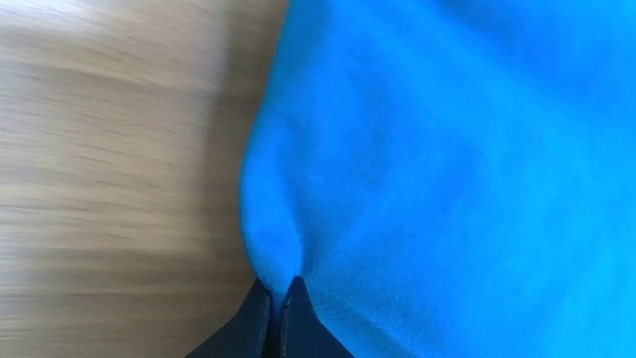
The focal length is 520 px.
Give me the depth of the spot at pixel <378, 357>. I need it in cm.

approx. 16.4 centimetres

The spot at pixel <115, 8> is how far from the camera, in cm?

approx. 12.7 centimetres

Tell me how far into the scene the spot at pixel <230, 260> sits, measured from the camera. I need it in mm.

approx. 149 millimetres

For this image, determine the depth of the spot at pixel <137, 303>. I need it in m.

approx. 0.142 metres

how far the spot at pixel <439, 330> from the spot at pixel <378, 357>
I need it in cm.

approx. 2.3 centimetres

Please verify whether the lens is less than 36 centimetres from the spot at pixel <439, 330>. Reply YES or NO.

YES

